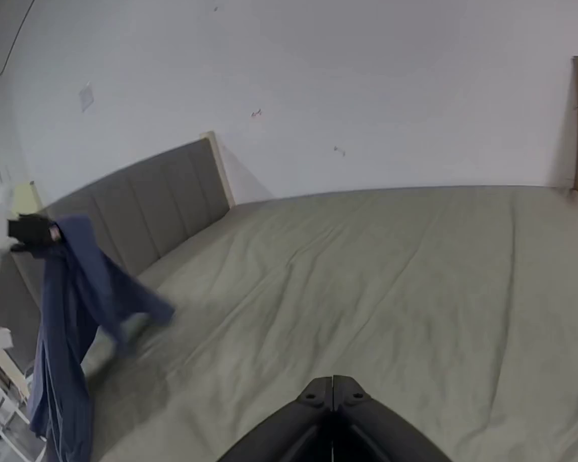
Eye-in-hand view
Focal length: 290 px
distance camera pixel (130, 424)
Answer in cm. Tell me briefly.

Depth: 34.9 centimetres.

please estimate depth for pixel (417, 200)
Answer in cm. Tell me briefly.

87.6 centimetres or so.

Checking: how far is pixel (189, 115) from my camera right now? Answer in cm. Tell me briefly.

Pixel (189, 115) sits about 134.8 centimetres away.

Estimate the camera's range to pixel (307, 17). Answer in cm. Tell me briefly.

91.7 centimetres.

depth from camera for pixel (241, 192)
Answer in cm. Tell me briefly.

Around 141.2 centimetres.

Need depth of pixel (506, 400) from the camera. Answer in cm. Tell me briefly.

About 22.7 centimetres from the camera.

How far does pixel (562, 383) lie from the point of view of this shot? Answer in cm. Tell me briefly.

Depth: 20.5 centimetres.

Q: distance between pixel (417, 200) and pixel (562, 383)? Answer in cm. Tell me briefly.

Estimated: 73.7 centimetres.

